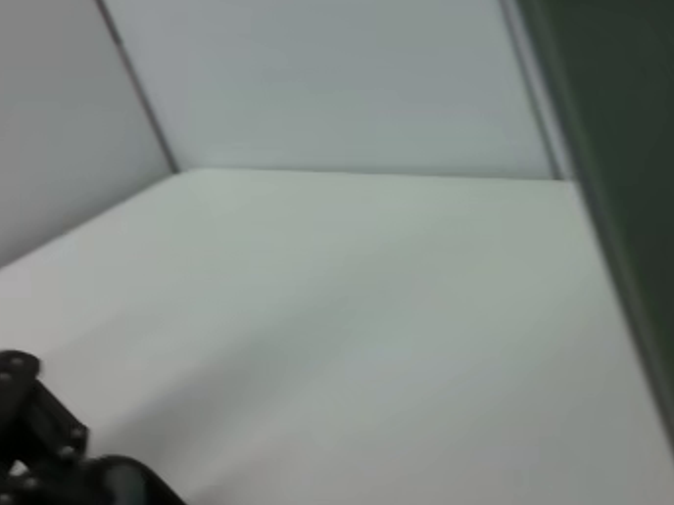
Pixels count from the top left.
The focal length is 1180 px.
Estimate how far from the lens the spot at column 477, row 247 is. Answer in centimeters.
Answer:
57.4
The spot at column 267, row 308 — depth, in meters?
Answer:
0.591
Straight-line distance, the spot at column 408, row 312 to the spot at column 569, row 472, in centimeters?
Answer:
16.6
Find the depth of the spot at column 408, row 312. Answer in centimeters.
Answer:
52.8
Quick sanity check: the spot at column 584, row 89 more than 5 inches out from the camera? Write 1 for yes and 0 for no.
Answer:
1
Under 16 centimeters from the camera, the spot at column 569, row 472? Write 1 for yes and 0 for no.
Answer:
0
